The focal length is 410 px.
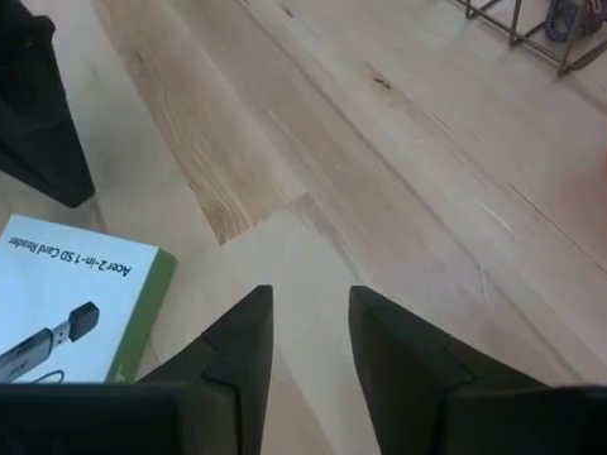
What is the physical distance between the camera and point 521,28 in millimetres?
195

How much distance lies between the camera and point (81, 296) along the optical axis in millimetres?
159

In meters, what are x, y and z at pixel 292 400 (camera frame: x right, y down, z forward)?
(-0.004, 0.061, 0.144)

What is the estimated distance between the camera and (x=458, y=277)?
0.153m

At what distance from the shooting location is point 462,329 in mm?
145

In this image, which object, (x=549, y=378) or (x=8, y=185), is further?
(x=8, y=185)

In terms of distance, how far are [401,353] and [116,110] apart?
20.9 centimetres

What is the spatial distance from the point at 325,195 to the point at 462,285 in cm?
6.4

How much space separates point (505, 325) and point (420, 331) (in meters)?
0.081

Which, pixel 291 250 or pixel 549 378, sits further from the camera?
pixel 291 250

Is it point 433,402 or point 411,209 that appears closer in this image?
point 433,402

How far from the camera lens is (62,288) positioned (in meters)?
0.162

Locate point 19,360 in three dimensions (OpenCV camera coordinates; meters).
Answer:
(-0.112, 0.053, 0.153)

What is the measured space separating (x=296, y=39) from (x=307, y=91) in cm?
3.8

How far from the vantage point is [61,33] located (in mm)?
262

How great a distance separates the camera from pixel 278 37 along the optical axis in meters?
0.221

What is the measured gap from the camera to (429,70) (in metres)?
0.194

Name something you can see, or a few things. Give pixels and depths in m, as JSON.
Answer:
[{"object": "white card-reader box", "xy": [44, 310], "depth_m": 0.159}]
